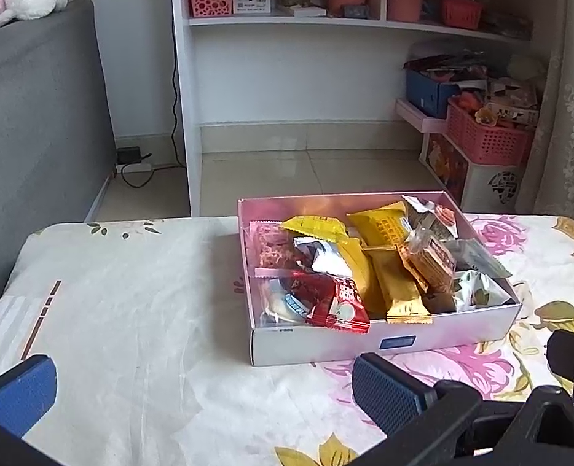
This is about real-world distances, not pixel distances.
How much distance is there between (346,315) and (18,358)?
29.3 centimetres

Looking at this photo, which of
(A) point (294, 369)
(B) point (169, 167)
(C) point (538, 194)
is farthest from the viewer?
(B) point (169, 167)

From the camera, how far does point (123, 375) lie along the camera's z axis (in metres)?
0.354

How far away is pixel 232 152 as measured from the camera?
139.7 centimetres

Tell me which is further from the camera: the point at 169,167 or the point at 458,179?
the point at 169,167

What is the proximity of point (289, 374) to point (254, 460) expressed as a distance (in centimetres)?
8.5

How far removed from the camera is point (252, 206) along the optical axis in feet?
1.658

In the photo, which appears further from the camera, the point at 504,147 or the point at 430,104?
the point at 430,104

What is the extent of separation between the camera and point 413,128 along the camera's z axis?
142.5 cm

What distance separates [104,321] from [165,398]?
109mm

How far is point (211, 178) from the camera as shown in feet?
4.170

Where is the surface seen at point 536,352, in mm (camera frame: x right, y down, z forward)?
(251, 111, 392)

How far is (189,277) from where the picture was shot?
460 mm

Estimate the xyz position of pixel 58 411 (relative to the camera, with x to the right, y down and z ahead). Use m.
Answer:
(-0.180, 0.145, 0.316)

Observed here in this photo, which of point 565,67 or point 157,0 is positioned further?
point 157,0

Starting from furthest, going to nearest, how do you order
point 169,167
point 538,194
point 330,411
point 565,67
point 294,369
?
point 169,167
point 538,194
point 565,67
point 294,369
point 330,411

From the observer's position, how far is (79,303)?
41.5 centimetres

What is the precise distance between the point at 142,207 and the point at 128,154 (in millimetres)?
249

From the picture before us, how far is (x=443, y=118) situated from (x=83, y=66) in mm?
940

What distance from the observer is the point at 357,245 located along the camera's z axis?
1.480 feet

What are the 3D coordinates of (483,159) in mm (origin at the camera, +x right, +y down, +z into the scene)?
(502, -184, 1075)

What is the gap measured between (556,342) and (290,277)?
0.274 meters

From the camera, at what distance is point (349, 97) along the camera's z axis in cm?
136.3
